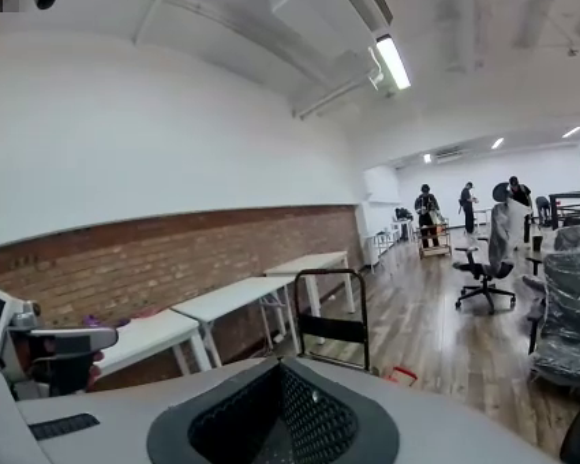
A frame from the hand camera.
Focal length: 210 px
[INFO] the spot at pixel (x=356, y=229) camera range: 4235mm.
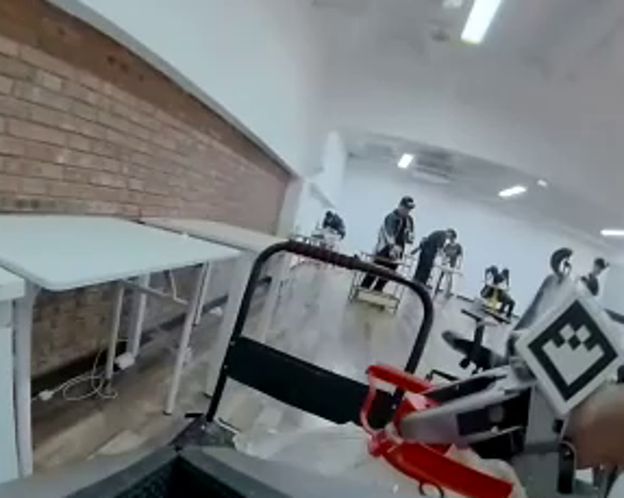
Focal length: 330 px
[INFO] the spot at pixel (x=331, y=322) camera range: 3383mm.
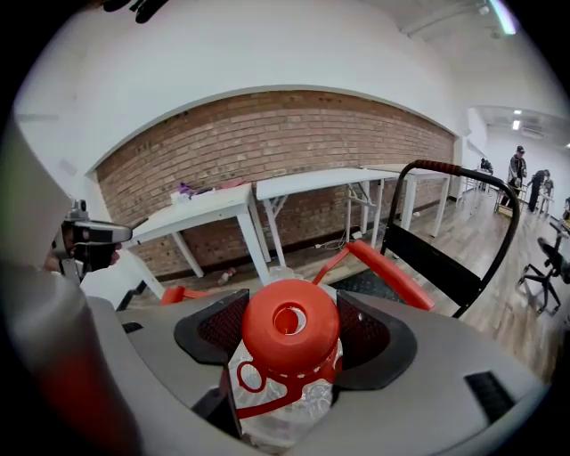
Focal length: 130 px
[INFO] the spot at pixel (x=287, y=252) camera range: 1374mm.
